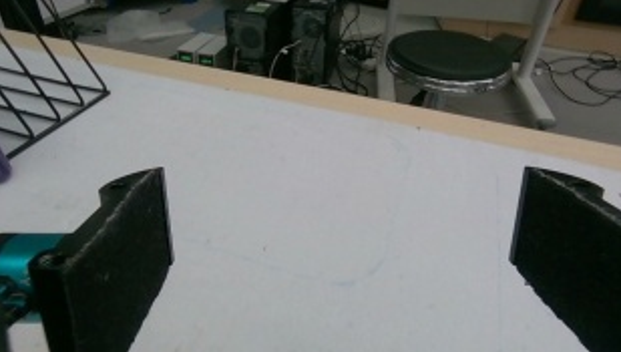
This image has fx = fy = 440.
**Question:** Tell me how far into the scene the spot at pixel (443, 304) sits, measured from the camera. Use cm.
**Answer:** 26.1 cm.

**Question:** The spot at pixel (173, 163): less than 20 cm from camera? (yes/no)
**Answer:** No.

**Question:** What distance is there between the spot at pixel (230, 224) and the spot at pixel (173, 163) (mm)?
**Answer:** 88 mm.

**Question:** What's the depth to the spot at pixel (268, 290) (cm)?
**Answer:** 26.1 cm.

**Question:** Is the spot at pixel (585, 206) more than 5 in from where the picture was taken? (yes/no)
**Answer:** No.

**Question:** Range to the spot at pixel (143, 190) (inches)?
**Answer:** 3.4 in.

